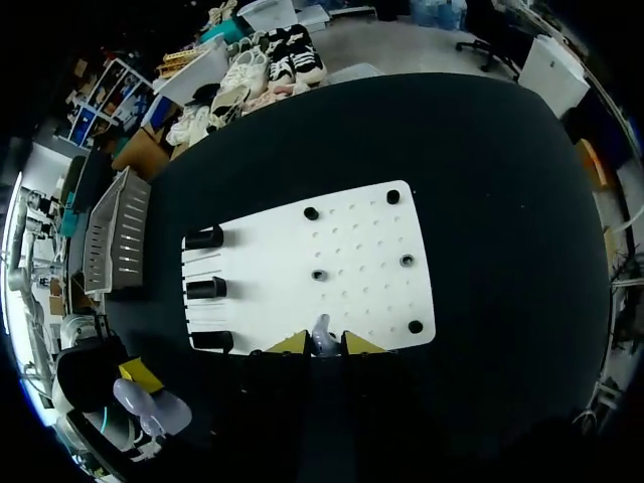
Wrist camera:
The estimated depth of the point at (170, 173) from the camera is 0.309m.
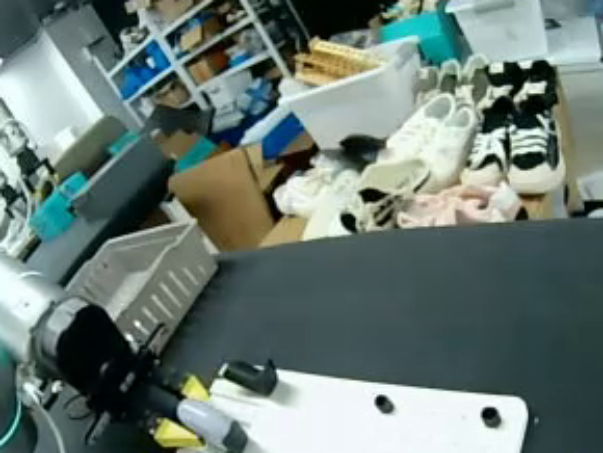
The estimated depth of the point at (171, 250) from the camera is 0.565m.
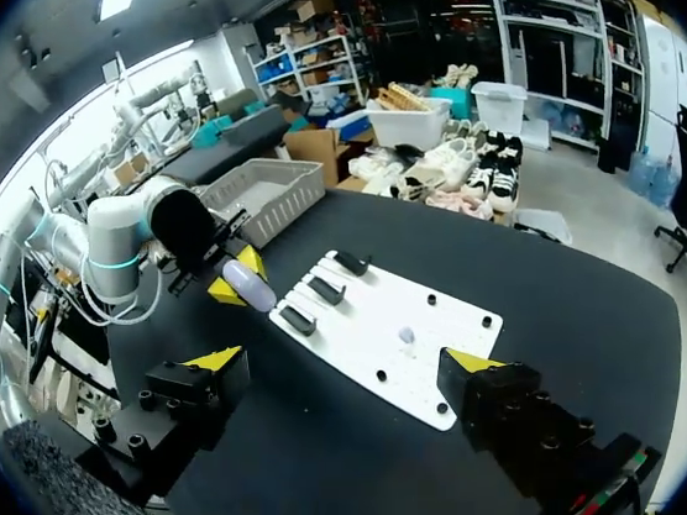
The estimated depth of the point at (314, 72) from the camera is 3.188m.
